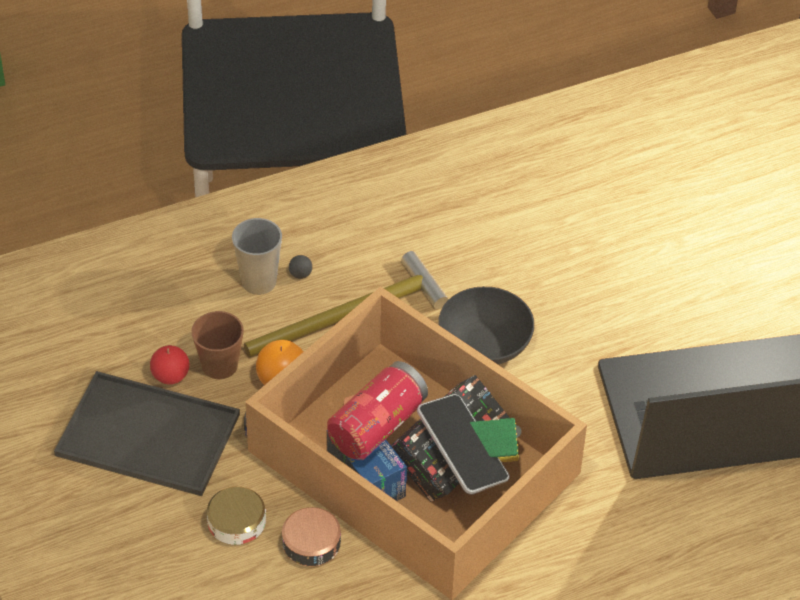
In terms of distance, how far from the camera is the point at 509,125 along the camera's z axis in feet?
12.25

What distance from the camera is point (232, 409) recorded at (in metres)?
3.31

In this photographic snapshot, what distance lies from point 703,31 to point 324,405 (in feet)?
7.21

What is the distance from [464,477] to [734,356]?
0.54m

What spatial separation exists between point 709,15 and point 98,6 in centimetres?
146.7

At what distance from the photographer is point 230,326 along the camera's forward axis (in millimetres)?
3351

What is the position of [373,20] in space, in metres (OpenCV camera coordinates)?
(-0.055, -0.580, 4.516)

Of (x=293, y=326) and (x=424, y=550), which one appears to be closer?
(x=424, y=550)

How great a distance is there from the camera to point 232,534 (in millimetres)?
3136

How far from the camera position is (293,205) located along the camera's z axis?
3603mm

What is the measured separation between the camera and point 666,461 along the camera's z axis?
10.561ft

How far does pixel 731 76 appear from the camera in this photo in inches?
150.54

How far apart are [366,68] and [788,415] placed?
1542 mm

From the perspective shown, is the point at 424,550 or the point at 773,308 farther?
the point at 773,308

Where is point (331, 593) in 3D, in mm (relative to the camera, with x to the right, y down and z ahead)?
(-98, 420, 3109)

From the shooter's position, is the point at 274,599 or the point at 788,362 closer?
the point at 274,599

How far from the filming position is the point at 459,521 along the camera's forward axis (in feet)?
10.47
